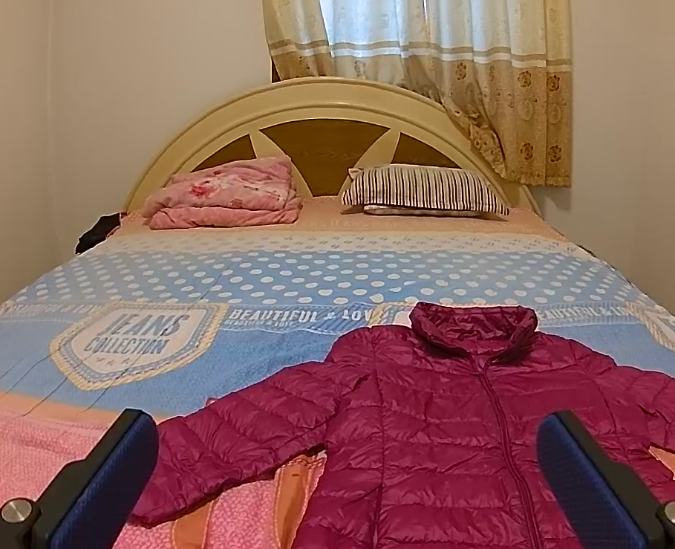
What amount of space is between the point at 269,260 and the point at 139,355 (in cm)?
52.7

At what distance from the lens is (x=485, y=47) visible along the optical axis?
1.770m

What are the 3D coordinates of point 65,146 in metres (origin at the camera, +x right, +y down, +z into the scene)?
(-1.412, -0.664, 2.002)

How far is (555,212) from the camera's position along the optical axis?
1.985 metres

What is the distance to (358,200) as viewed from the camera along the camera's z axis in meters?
1.682

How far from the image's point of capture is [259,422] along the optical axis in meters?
0.532

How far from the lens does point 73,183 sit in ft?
6.736

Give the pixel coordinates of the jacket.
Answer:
(460, 475)

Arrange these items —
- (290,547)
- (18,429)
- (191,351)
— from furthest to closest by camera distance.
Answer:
(191,351)
(18,429)
(290,547)

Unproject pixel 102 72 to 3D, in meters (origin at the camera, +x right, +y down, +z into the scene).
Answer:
(-1.165, -1.000, 1.887)

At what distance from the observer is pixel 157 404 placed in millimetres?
581

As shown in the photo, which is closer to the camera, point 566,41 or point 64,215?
point 566,41

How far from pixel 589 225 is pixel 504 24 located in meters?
1.035

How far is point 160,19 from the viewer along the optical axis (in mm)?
1806

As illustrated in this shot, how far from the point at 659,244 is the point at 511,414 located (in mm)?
1750

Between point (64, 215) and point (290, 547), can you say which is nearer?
point (290, 547)

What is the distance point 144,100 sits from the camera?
6.315ft

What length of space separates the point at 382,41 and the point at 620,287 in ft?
4.653
